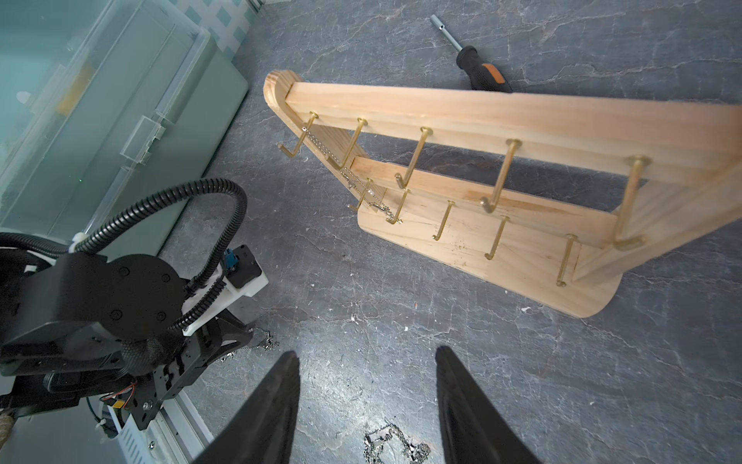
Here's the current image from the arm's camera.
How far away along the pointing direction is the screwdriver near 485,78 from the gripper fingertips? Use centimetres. 27.0 centimetres
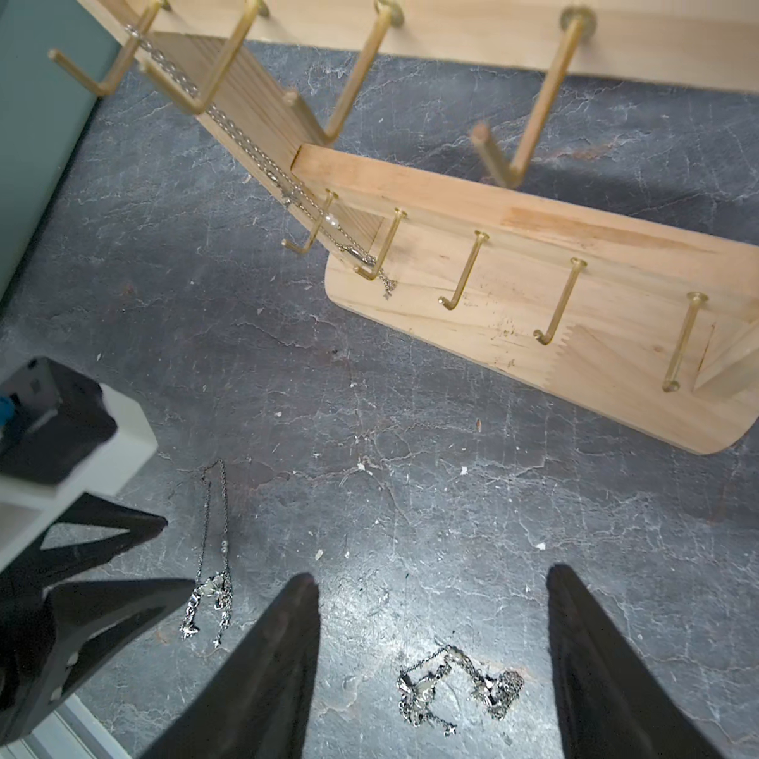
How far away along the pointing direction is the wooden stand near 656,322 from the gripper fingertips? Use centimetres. 14.3 centimetres
